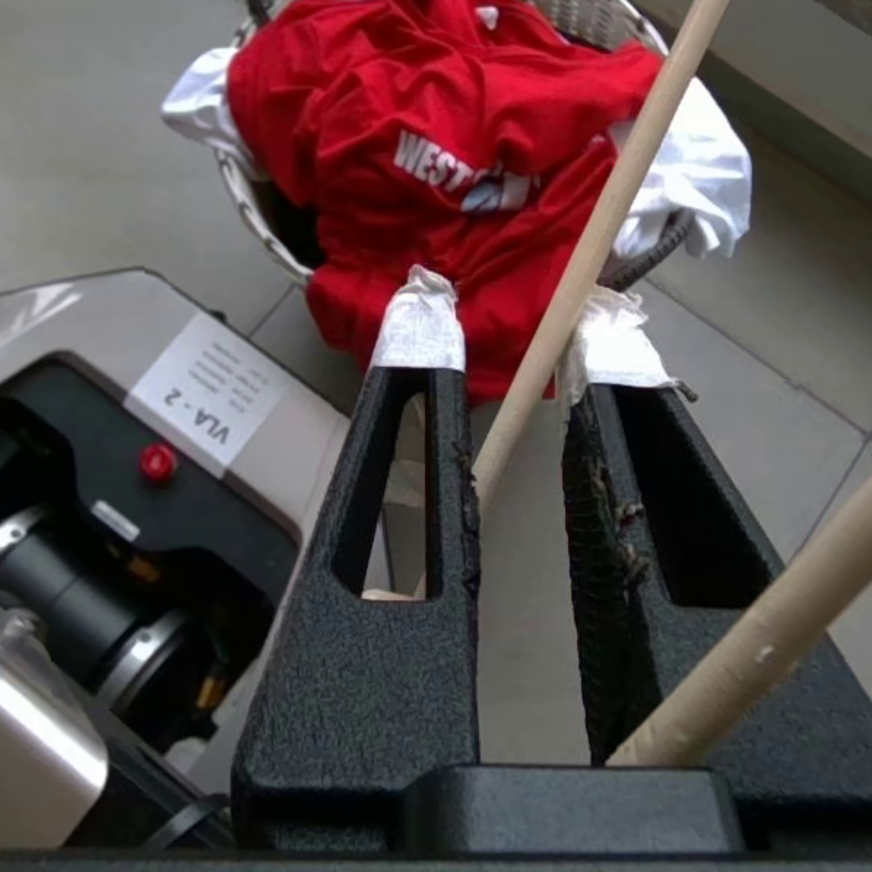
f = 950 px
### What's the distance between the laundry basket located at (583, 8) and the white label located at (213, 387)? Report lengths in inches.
16.8 inches.

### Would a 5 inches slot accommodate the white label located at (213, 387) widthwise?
Yes.

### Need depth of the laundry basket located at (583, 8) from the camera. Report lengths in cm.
77.3 centimeters.

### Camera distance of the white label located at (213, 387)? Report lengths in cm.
75.3 centimeters.

